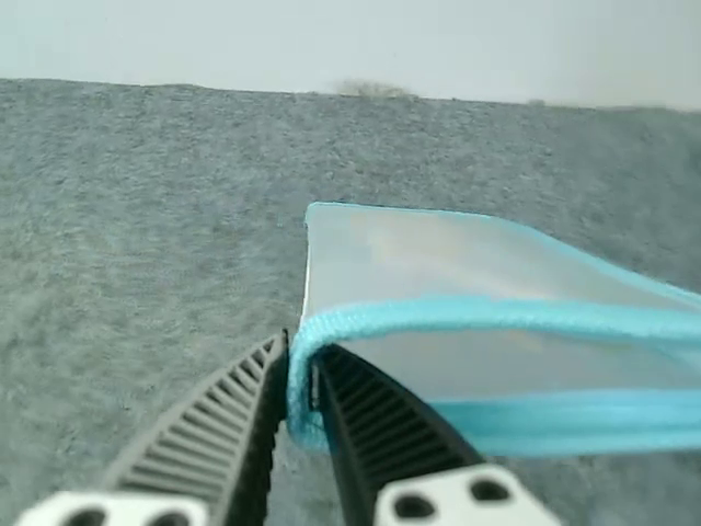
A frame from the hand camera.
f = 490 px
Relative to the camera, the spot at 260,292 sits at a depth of 26.5 centimeters.
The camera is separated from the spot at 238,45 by 37.2 centimeters.
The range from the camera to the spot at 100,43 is 36.6 centimeters.
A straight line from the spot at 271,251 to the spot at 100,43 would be 22.3 centimeters long.
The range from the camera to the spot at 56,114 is 35.3 centimeters.
